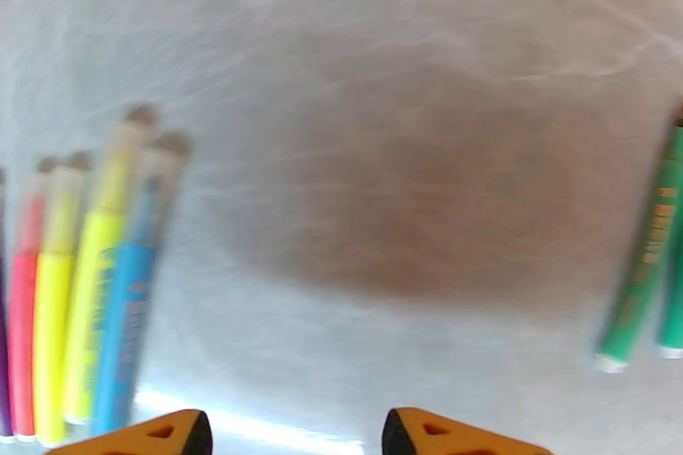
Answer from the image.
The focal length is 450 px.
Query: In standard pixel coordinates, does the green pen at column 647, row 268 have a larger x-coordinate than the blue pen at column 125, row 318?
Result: Yes
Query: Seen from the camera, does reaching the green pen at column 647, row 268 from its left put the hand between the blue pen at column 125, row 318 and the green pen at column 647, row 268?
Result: Yes
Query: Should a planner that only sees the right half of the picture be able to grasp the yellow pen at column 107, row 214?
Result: No
